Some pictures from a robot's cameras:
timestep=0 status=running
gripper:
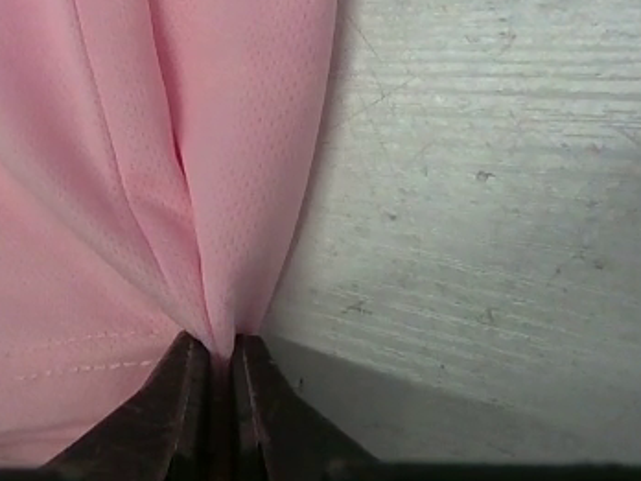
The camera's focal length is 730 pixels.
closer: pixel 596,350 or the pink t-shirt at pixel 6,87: pixel 596,350
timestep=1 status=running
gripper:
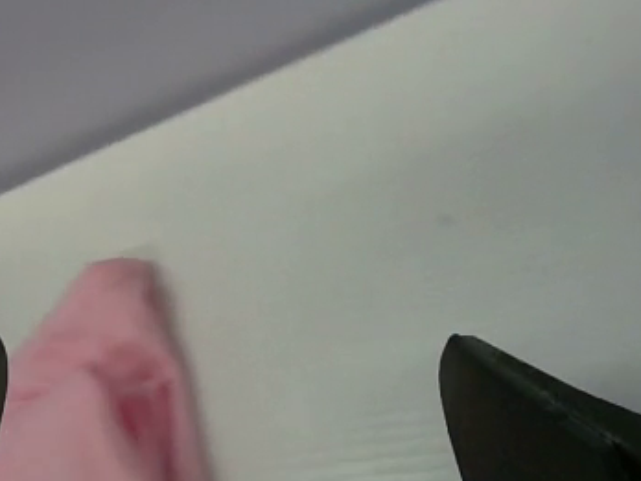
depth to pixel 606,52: 27.3 centimetres
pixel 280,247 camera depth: 31.2 centimetres
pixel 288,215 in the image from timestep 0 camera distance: 14.1 centimetres
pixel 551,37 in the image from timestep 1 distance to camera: 28.4 centimetres
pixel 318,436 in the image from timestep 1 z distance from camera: 28.1 centimetres
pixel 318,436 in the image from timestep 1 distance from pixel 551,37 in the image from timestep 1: 17.4 centimetres
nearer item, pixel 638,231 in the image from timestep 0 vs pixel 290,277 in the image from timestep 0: pixel 638,231 in the image from timestep 0
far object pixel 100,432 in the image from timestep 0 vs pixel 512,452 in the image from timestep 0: pixel 512,452 in the image from timestep 0
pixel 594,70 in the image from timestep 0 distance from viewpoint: 12.3 centimetres
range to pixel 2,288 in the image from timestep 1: 38.7 centimetres
